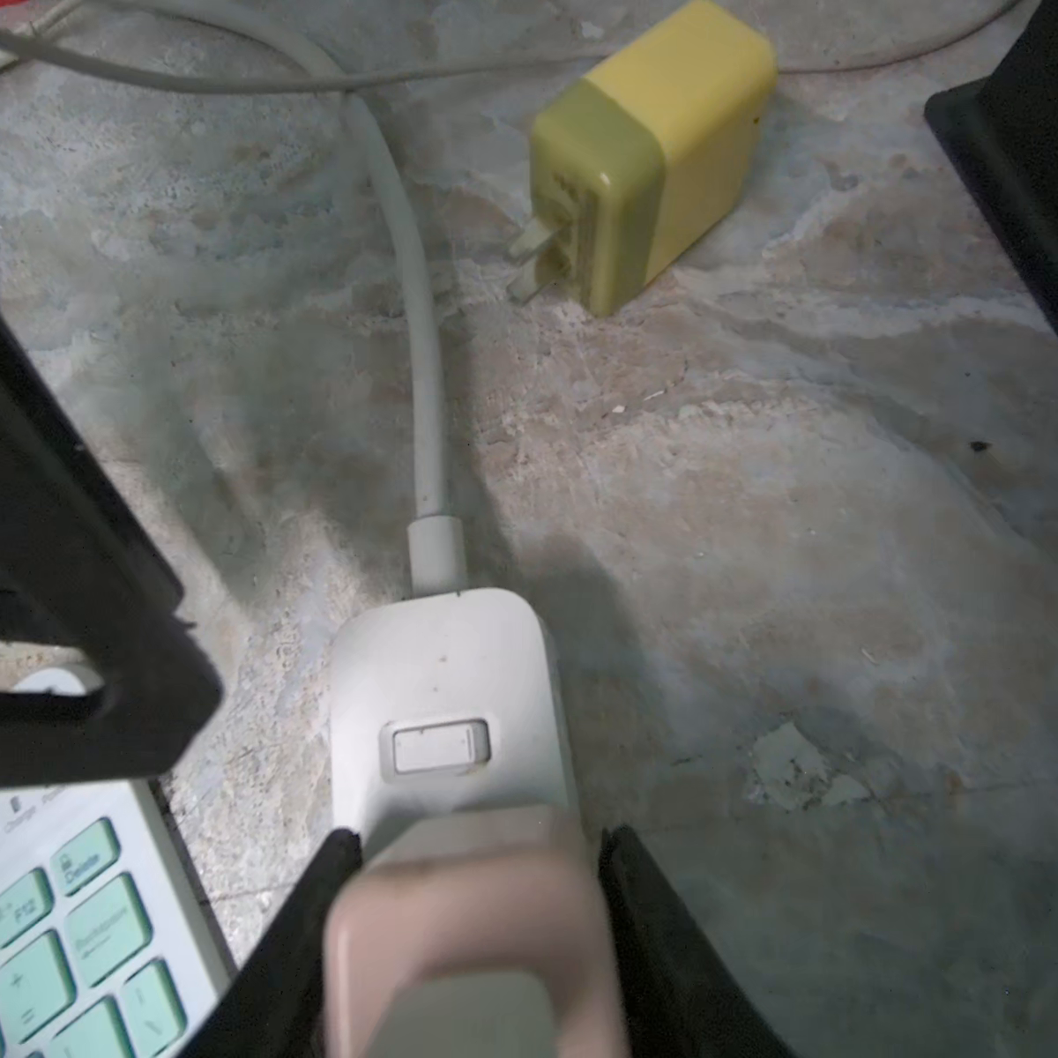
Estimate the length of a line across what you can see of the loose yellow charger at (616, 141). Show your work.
Physical span: about 4.4 cm
Edge pixels: (568, 87), (702, 237)
Span in pixels = sqrt((702 - 568)^2 + (237 - 87)^2) = 201 px
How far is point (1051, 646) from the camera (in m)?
0.11
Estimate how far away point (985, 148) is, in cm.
13.3
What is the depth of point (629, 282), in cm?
13.7
